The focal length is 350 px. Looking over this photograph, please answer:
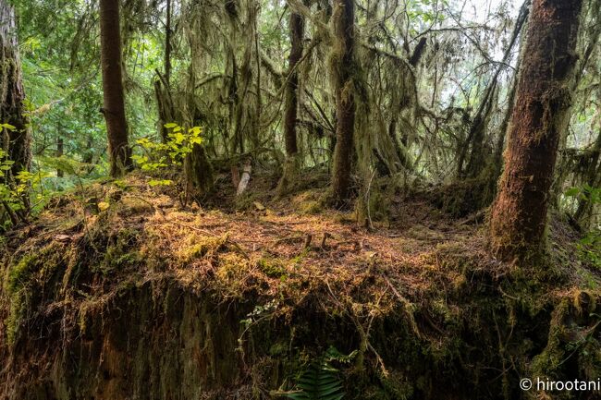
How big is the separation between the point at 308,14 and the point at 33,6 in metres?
4.29

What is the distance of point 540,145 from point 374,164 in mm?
2626

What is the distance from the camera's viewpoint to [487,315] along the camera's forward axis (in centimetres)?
305

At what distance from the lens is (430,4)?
6238 millimetres

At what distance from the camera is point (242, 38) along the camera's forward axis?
18.9ft

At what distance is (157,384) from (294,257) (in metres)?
1.61

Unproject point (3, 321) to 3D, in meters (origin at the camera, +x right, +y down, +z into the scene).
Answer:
(-2.81, 1.15, 3.32)

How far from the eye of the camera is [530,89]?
2963mm

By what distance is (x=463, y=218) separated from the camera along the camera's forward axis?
4.70 meters

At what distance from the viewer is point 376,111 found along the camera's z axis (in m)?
4.47

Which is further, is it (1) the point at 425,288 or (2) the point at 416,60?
(2) the point at 416,60

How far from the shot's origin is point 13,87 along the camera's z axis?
4.52m

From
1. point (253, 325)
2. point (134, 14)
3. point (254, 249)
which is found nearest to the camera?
point (253, 325)

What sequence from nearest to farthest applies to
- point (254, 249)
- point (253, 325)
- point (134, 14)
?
point (253, 325)
point (254, 249)
point (134, 14)

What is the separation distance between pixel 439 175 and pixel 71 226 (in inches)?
201

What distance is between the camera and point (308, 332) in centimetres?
277

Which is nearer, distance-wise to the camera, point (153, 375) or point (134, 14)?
point (153, 375)

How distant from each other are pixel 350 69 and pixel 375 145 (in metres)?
1.05

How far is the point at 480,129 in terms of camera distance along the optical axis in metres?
4.96

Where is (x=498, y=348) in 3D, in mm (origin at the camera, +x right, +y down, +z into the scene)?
(1687, 1266, 2990)

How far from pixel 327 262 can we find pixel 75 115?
29.2 feet

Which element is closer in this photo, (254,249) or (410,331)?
(410,331)

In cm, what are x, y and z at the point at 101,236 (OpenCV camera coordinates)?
(-196, 35, 346)
